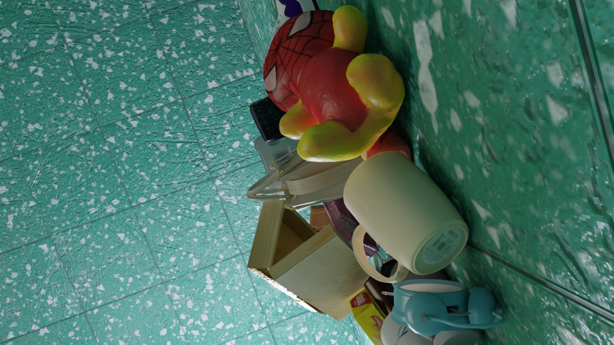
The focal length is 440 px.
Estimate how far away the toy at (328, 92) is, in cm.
47.9
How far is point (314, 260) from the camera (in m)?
0.708
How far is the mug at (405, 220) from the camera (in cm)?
42.2
